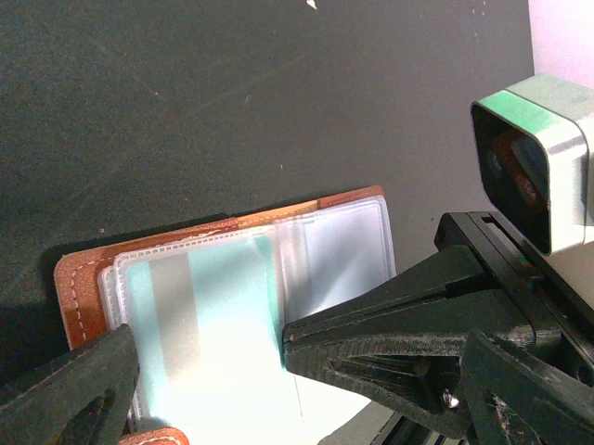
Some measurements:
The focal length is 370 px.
The point at 137,324 or the point at 504,259, which one's closer? Answer: Should be the point at 137,324.
Who's farther from the camera here, the point at 75,30 or the point at 394,214? Answer: Probably the point at 394,214.
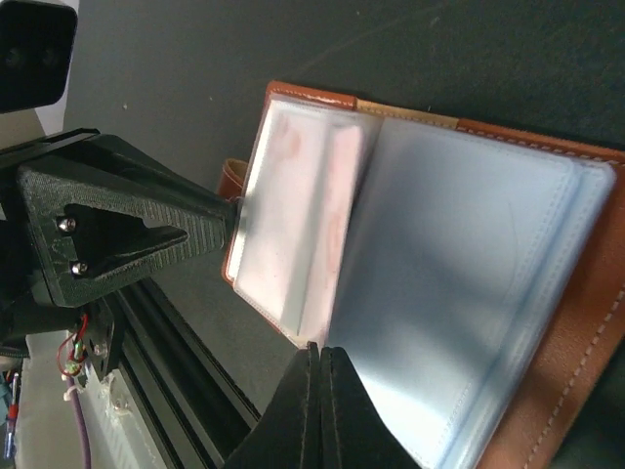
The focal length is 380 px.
The point at 511,340 or the point at 474,27, which one's closer? Answer: Should be the point at 511,340.
Who's farther from the camera here, the point at 255,212 or the point at 510,413? Answer: Probably the point at 255,212.
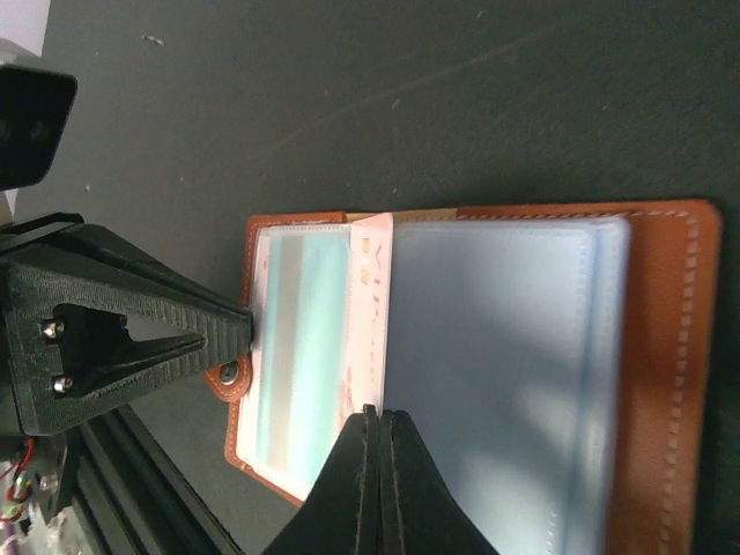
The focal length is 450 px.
The point at 87,430 or the point at 230,397, which one's closer? Answer: Should be the point at 230,397.
Who's farther from the camera here, the point at 501,71 or the point at 238,456? Answer: Probably the point at 238,456.
